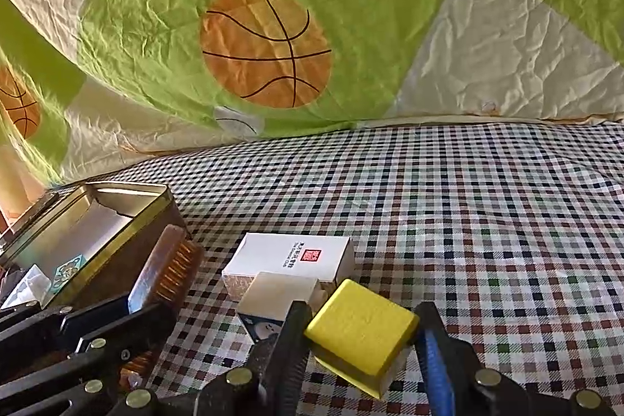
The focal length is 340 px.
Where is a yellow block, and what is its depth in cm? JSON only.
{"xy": [361, 332], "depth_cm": 9.8}
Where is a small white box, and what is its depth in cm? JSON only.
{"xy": [271, 295], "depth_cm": 17.2}
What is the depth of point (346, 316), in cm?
10.2
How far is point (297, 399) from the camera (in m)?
0.083
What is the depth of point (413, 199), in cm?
28.5
